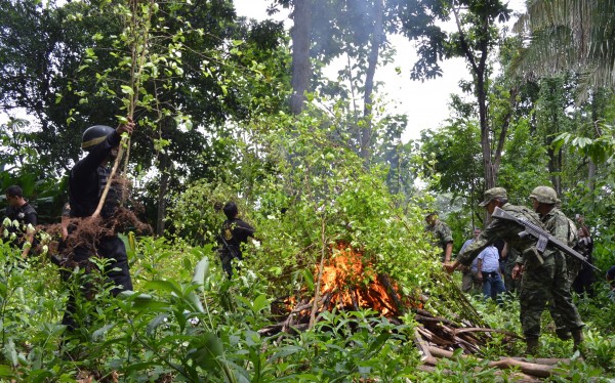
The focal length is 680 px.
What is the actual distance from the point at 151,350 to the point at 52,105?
65.3ft

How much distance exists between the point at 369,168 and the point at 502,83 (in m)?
17.9

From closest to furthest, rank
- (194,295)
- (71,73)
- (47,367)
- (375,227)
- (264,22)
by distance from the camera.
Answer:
(194,295), (47,367), (375,227), (264,22), (71,73)

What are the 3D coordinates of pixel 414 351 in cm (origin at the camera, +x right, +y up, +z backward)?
(74, -110, -468)

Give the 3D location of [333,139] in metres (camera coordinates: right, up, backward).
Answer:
(0.28, 0.56, -7.30)

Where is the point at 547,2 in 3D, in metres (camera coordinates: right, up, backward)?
(4.87, 3.83, -13.78)

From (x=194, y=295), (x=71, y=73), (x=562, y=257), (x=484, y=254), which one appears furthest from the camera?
(x=71, y=73)

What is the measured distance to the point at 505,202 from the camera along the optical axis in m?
7.69

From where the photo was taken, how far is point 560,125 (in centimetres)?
2883

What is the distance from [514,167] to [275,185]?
60.6 feet

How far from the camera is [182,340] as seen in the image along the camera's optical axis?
2508 millimetres

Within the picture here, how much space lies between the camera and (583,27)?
1341cm

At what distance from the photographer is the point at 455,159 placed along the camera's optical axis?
22.7m

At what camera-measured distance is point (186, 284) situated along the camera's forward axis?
2.50 meters

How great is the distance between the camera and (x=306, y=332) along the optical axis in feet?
10.6

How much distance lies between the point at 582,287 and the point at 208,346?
12216 mm

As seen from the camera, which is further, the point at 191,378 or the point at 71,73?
the point at 71,73

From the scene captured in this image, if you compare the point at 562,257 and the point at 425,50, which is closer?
the point at 562,257

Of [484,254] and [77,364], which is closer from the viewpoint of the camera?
[77,364]

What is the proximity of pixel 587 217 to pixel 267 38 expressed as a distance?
26.6 ft

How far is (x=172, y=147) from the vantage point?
59.2 ft

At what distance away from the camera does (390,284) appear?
631 cm

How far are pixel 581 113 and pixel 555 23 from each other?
19959 mm
